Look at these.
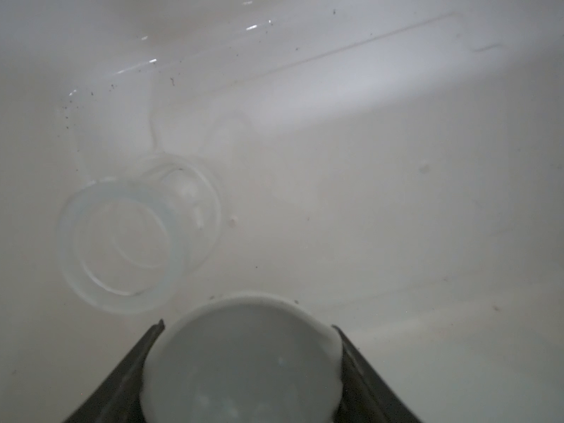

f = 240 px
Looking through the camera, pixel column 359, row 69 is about 5.1in away.
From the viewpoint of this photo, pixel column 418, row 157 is 5.7in away.
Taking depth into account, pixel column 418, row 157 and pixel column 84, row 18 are 7.5in apart.
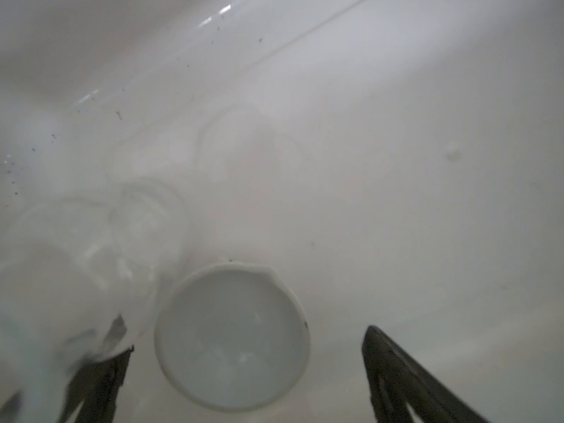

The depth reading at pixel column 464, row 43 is 4.1in.
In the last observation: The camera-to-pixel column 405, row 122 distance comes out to 4.2in.
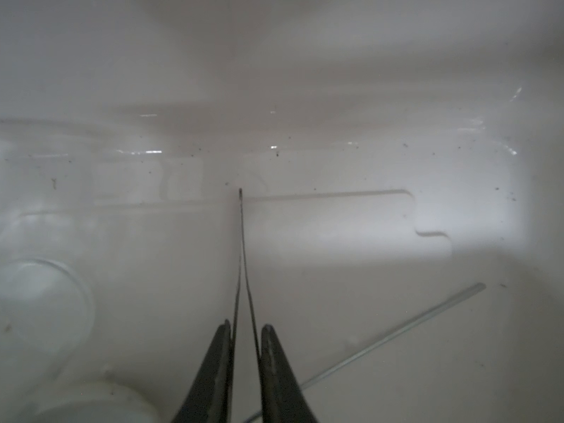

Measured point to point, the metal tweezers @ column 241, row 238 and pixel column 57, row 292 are 3.1in apart.
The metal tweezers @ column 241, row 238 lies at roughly 4.0in from the camera.
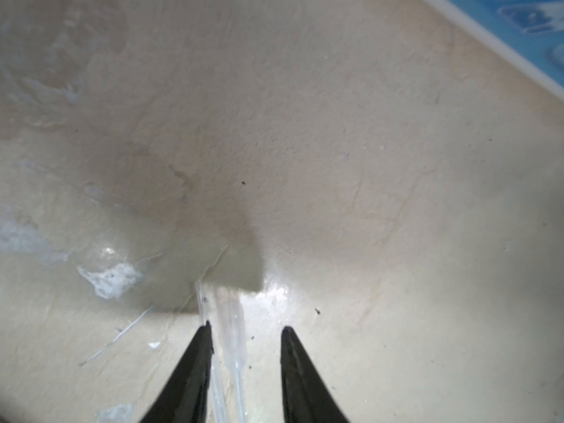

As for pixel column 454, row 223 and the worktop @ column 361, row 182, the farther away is pixel column 454, row 223.
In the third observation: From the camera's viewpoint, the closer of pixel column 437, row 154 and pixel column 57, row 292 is pixel column 57, row 292.
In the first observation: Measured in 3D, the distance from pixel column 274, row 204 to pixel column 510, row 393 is 8.2in.
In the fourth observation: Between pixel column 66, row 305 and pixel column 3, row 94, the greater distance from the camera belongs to pixel column 66, row 305.
